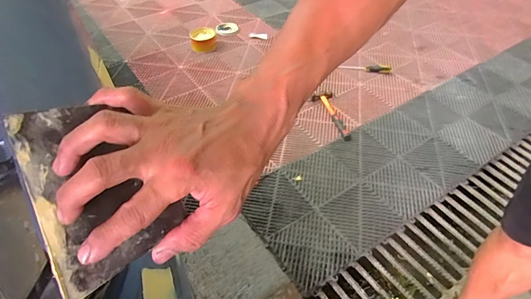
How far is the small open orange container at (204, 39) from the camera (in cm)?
180.6
